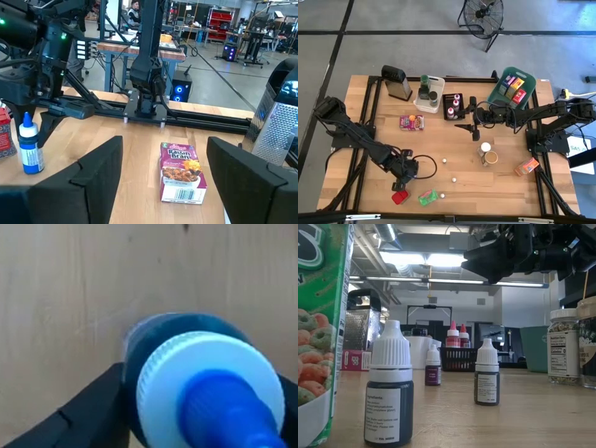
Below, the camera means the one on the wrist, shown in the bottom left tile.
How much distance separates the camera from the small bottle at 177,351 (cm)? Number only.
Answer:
7.0
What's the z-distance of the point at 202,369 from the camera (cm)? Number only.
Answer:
7.1
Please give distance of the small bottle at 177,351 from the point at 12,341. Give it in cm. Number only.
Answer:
10.8
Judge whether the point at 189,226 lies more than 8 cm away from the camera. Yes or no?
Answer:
yes
